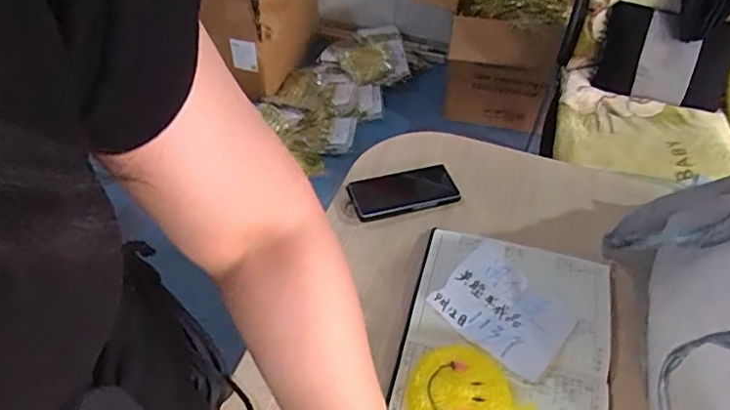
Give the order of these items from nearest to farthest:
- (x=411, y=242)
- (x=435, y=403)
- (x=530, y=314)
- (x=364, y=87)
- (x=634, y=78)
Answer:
(x=435, y=403), (x=530, y=314), (x=411, y=242), (x=634, y=78), (x=364, y=87)

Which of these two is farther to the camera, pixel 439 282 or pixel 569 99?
pixel 569 99

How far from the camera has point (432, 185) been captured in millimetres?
867

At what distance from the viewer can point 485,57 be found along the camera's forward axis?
1.706 meters

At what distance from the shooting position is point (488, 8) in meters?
1.883

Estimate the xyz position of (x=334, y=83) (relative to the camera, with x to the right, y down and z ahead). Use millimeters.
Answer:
(-108, -453, 2066)

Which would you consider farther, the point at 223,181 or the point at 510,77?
the point at 510,77

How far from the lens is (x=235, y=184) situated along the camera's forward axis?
35.2cm

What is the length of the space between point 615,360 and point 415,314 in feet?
0.851

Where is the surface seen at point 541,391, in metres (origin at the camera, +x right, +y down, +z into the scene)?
(0.210, 0.221, 0.649)

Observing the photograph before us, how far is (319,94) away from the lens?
191.9cm

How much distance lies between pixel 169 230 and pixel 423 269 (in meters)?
0.429

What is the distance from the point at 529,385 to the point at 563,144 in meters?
0.798

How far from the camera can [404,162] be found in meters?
0.896

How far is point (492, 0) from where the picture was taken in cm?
185.3

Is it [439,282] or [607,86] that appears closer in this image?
[439,282]

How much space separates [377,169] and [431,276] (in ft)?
0.735

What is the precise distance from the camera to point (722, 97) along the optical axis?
58.63 inches

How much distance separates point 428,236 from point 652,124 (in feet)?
2.985

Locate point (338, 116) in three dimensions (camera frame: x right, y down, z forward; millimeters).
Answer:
(-86, -303, 1903)

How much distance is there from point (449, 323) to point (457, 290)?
4.4 cm

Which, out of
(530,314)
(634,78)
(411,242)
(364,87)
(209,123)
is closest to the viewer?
(209,123)

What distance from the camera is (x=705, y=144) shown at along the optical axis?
4.276 feet
